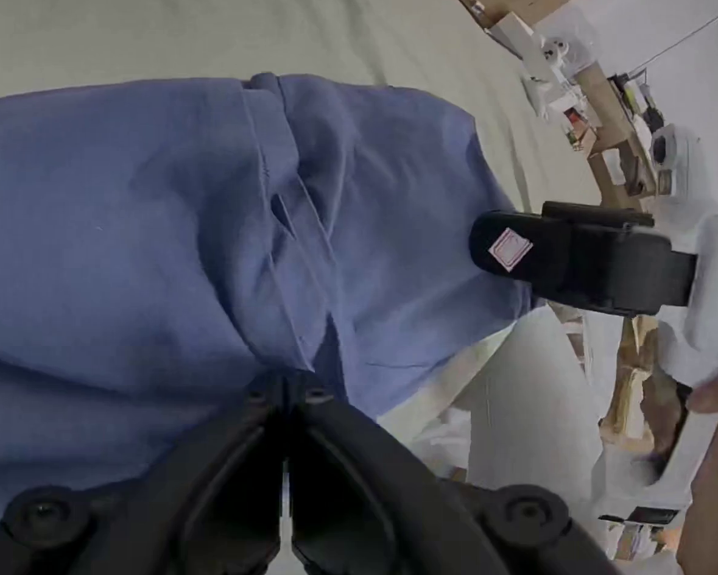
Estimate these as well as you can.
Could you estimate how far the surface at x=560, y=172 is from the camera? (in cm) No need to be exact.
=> about 55 cm
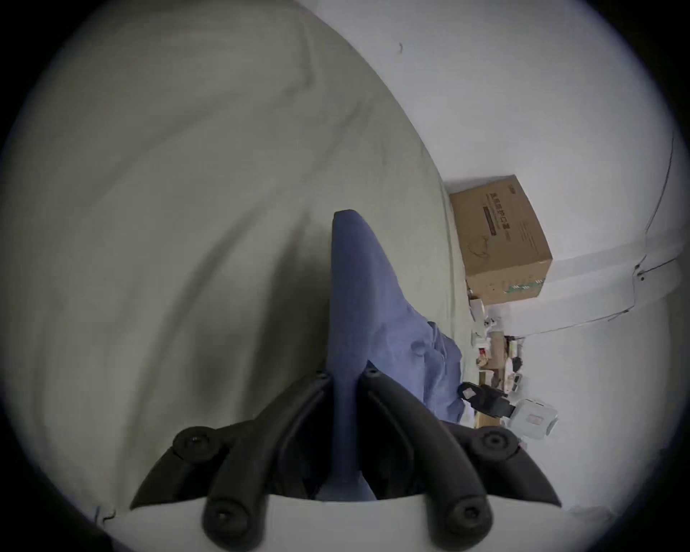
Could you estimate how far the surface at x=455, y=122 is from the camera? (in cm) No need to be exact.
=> about 73 cm
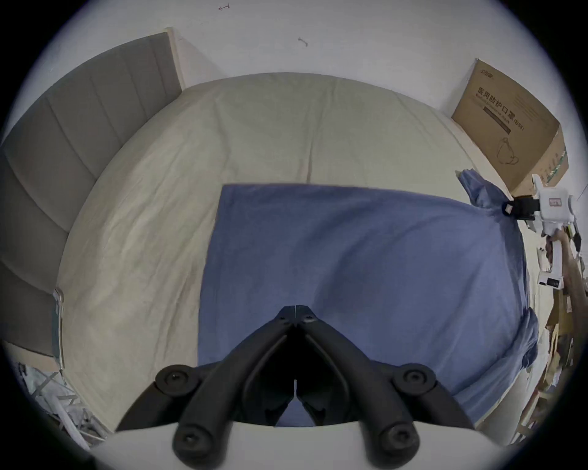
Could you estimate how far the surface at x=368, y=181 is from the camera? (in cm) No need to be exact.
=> about 22 cm
